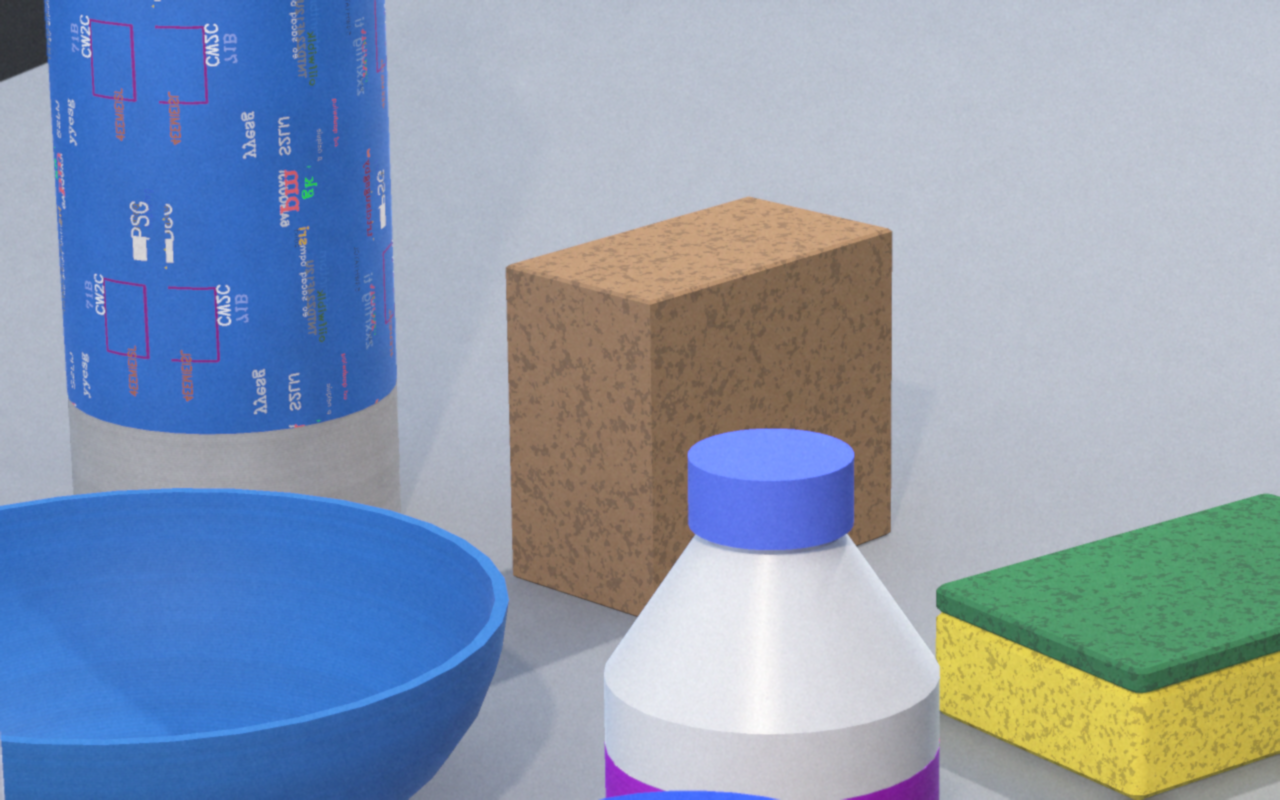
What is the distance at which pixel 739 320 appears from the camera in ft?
3.51

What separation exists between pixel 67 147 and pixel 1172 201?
0.49 m

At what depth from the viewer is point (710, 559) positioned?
0.76 meters

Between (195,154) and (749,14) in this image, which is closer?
(195,154)

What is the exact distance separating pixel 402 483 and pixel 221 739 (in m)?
0.33

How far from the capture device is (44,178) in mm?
1507

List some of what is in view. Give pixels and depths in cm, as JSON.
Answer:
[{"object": "bottle", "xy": [772, 644], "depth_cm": 75.1}]

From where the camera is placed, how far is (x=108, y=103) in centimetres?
107.4

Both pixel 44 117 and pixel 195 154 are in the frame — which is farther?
pixel 44 117

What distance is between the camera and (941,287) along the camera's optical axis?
1358mm

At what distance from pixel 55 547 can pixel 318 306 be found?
4.83 inches

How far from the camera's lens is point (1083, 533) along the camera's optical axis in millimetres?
1131

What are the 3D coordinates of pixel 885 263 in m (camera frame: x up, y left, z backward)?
(0.036, -0.064, -1.107)

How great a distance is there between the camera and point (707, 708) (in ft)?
2.46

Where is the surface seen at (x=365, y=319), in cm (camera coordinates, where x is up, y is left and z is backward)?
(2.1, 7.2, -110.6)

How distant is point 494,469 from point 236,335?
12.6 cm

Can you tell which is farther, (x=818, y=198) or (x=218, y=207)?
(x=818, y=198)

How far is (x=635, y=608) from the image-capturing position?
42.25 inches
